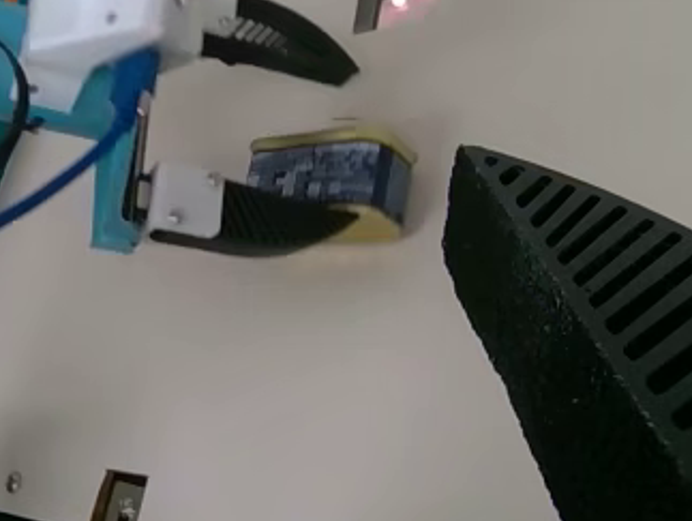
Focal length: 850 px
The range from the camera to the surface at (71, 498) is 54.5 cm.
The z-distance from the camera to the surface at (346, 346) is 49.1 cm.
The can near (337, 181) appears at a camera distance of 46.2 cm.
